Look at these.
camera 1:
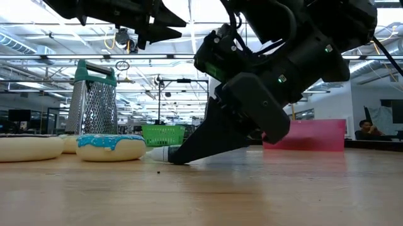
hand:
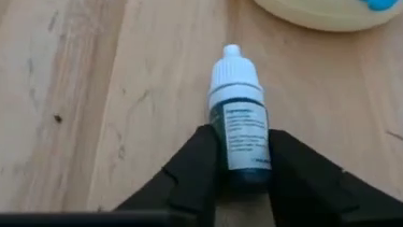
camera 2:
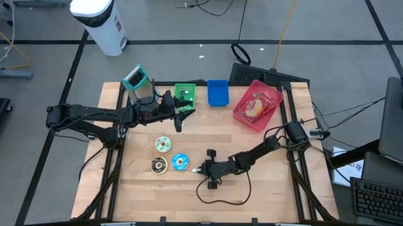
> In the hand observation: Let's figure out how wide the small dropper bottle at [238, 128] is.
17 mm
